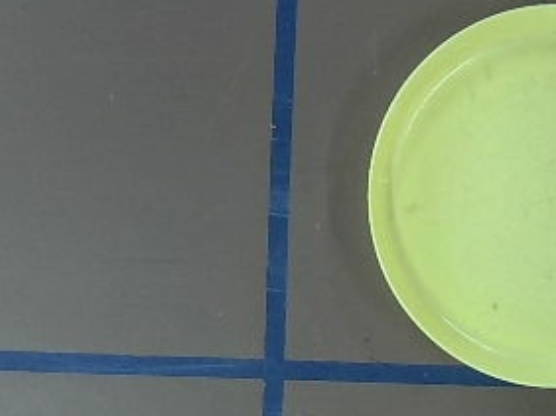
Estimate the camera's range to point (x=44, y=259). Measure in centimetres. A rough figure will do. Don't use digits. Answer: Forty-six centimetres
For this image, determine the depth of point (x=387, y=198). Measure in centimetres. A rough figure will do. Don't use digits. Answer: Forty-four centimetres
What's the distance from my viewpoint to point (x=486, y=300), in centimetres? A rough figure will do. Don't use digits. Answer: Forty-four centimetres
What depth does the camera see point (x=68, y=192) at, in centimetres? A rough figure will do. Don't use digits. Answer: Forty-six centimetres
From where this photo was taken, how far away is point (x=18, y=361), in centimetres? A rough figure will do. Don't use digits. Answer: Forty-six centimetres
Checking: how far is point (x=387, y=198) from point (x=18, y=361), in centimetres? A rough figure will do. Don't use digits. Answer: Twenty centimetres
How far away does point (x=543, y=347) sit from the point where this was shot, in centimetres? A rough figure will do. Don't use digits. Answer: Forty-three centimetres
